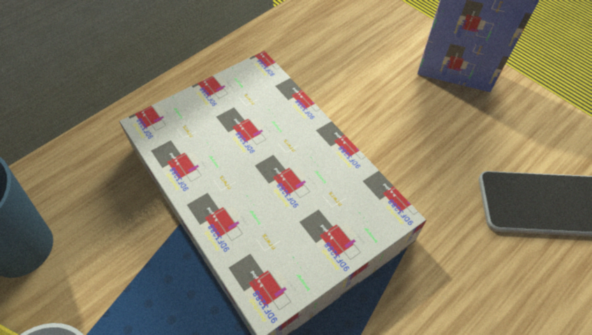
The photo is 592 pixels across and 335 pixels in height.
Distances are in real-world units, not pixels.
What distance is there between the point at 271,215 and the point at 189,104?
16.8cm

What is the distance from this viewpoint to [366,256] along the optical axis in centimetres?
42.3

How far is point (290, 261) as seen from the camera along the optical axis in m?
0.420

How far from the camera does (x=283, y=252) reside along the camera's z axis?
0.424 meters

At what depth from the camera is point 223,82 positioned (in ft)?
1.761

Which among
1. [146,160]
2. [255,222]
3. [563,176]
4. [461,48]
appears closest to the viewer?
[255,222]

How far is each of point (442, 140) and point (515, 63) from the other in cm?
119.6

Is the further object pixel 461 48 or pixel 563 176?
pixel 461 48

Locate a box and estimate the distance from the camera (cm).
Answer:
(271, 192), 45.8 cm

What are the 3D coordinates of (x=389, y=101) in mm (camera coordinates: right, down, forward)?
(120, -84, 591)

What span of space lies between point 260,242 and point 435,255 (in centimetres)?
18.6

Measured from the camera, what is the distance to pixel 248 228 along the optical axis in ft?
1.434

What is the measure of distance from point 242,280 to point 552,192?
0.353 meters

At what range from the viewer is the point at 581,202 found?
504 mm

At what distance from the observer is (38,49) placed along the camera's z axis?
2.231 feet

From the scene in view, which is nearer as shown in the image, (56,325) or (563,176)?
(56,325)

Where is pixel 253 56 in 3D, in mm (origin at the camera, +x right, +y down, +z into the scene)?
(-51, -134, 559)

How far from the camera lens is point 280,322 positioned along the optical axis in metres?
0.390
